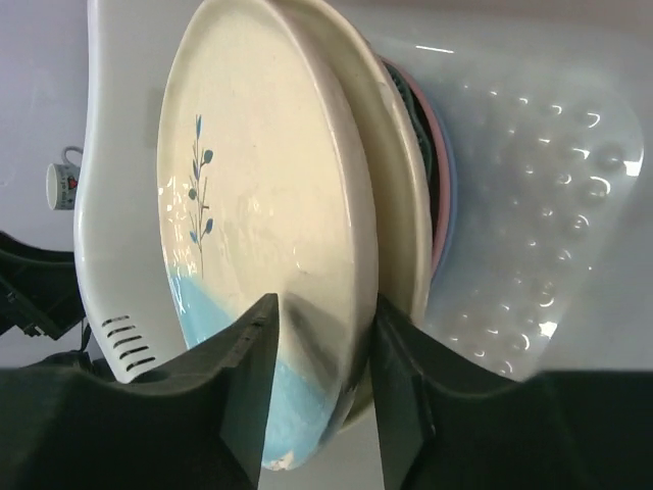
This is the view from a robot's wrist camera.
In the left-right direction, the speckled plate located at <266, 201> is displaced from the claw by 0.9 inches to the left.
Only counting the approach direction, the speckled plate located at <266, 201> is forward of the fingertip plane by 1.5 inches.
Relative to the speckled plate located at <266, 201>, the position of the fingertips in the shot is lower.
